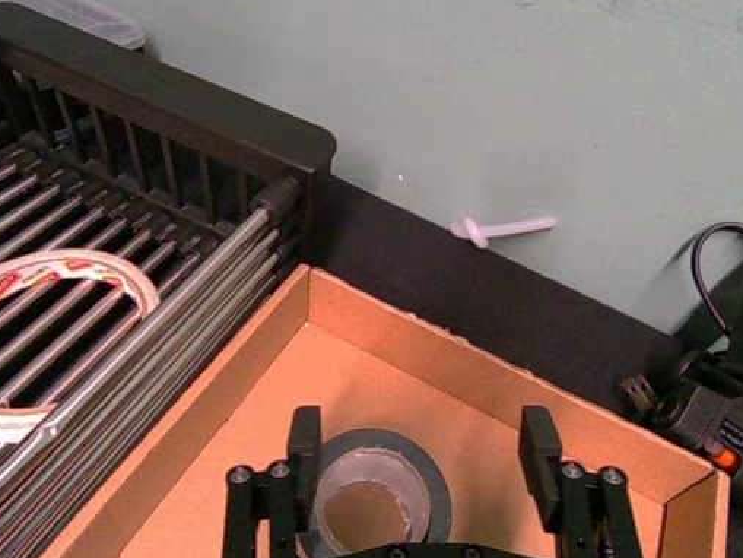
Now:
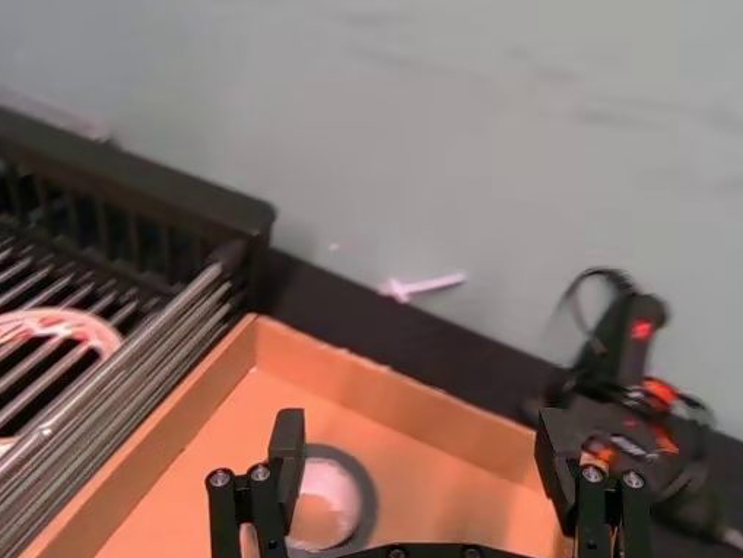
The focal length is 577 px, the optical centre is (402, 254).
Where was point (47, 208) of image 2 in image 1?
[73, 128]
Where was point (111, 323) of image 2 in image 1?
[144, 270]
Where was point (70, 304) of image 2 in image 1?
[100, 244]
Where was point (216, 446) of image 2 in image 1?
[264, 417]
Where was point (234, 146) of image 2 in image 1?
[286, 56]
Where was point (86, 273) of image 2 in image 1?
[120, 205]
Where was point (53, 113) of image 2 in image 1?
[83, 13]
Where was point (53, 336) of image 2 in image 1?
[84, 279]
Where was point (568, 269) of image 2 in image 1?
[686, 219]
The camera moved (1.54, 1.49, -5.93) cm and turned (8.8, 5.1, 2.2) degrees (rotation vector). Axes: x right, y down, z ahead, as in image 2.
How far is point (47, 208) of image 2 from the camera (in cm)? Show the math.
In image 1: (73, 128)
Lens distortion: small
Corrected for the turn = (73, 128) rotated by (-8.8, -5.1, -2.2) degrees = (6, 228)
Parallax in x = 6 - 47 = -41 px
Pixels from centre = 6 - 402 = -396 px
Depth = (focal length * move right - pixels from centre * move ahead) / parallax = (577 * 1.54 - (-396) * (-5.93)) / (-41) = (888.58 - 2348.28) / (-41) = -1459.7 / (-41) = 35.6 cm
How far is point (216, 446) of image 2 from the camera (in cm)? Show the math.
In image 1: (264, 417)
Lens distortion: small
Corrected for the turn = (264, 417) rotated by (-8.8, -5.1, -2.2) degrees = (207, 531)
Parallax in y = 531 - 446 = 85 px
Pixels from centre = 531 - 254 = 277 px
Depth = (focal length * move down - pixels from centre * move ahead) / parallax = (577 * 1.49 - 277 * (-5.93)) / 85 = (859.73 - (-1642.61)) / 85 = 2502.34 / 85 = 29.4 cm
